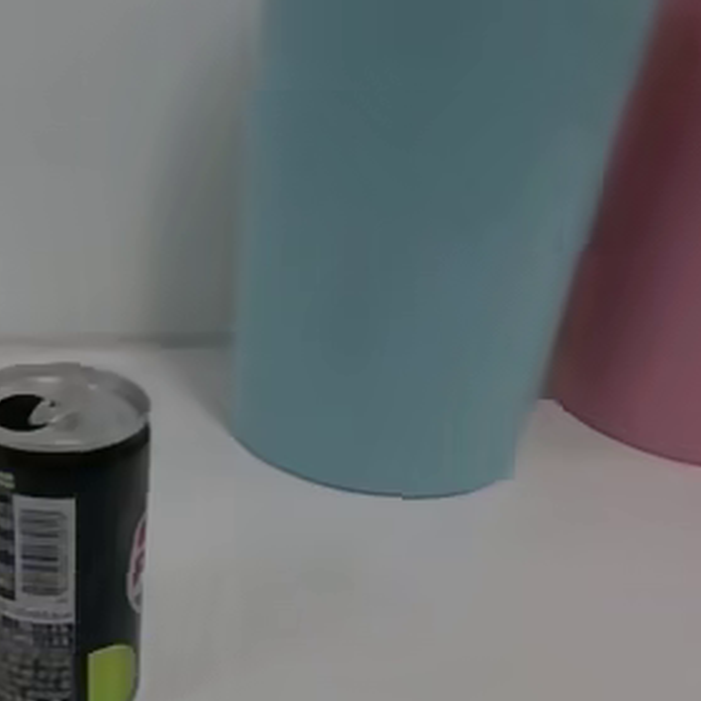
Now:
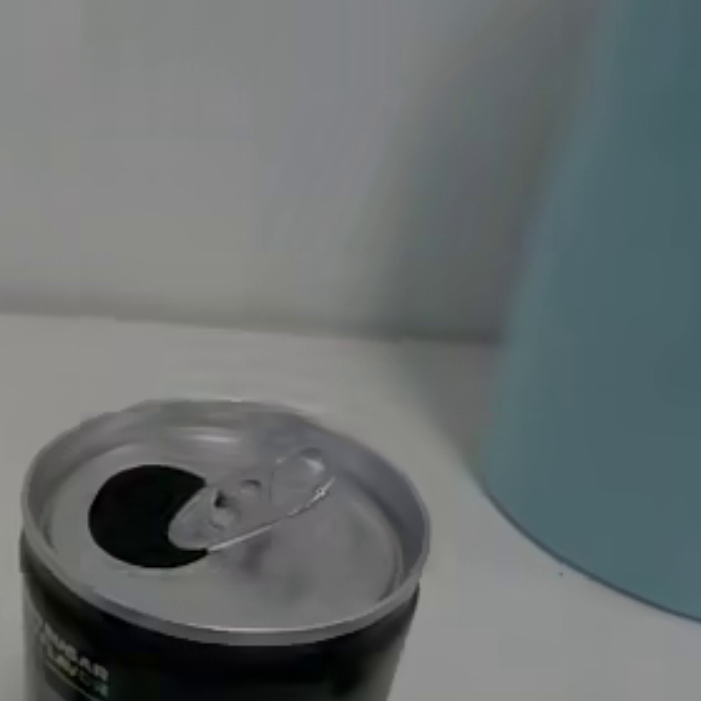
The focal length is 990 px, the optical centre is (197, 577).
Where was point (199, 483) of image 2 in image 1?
[41, 399]
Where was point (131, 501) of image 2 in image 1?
[11, 409]
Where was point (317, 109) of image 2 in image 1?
[88, 190]
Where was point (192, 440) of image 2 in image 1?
[36, 382]
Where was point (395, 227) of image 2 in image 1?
[156, 266]
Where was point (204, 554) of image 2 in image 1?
[46, 424]
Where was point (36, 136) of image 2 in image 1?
out of view
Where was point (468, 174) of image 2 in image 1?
[201, 224]
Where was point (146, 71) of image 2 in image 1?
out of view
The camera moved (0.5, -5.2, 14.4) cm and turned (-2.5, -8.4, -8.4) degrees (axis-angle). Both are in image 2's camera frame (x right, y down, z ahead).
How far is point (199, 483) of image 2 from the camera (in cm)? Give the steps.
In image 1: (41, 399)
Lens distortion: small
Without the rotation = (41, 399) rotated by (2.5, 8.4, 8.4) degrees = (217, 346)
Shift in y = 346 - 483 = -137 px
Pixels from centre = 346 - 577 = -231 px
Depth = (focal length * move down - pixels from centre * move ahead) / shift = (990 * (-5.2) - (-231) * 14.4) / (-137) = (-5148 - (-3326.4)) / (-137) = -1821.6 / (-137) = 13.3 cm
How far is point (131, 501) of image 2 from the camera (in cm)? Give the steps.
In image 1: (11, 409)
Lens distortion: small
Without the rotation = (11, 409) rotated by (2.5, 8.4, 8.4) degrees = (186, 352)
Shift in y = 352 - 501 = -149 px
Pixels from centre = 352 - 577 = -225 px
Depth = (focal length * move down - pixels from centre * move ahead) / shift = (990 * (-5.2) - (-225) * 14.4) / (-149) = (-5148 - (-3240)) / (-149) = -1908 / (-149) = 12.8 cm
